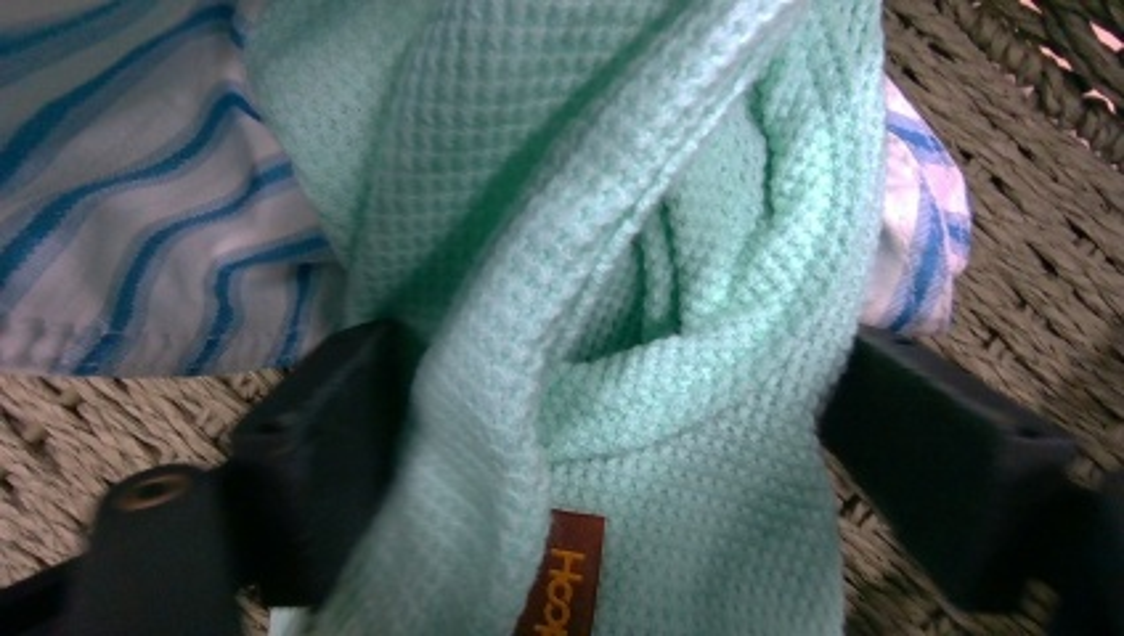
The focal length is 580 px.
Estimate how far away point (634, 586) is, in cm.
7.9
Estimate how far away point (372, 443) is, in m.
0.079
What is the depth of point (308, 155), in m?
0.082
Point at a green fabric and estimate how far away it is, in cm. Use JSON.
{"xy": [592, 165], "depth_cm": 6.7}
